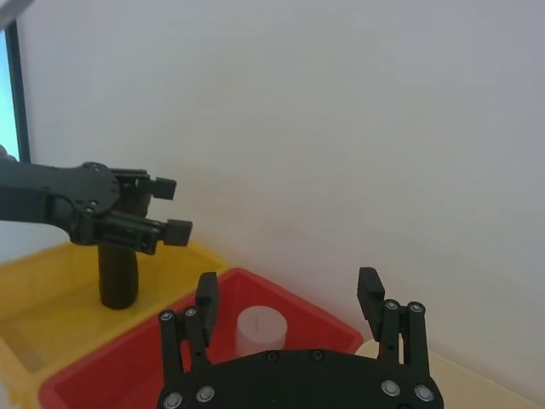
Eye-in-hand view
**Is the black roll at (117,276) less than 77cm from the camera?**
Yes.

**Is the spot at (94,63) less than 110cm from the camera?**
Yes.

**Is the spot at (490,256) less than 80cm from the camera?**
Yes.

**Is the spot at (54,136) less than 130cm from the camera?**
Yes.

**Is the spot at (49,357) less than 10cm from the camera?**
No.

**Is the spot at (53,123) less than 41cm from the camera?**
No.

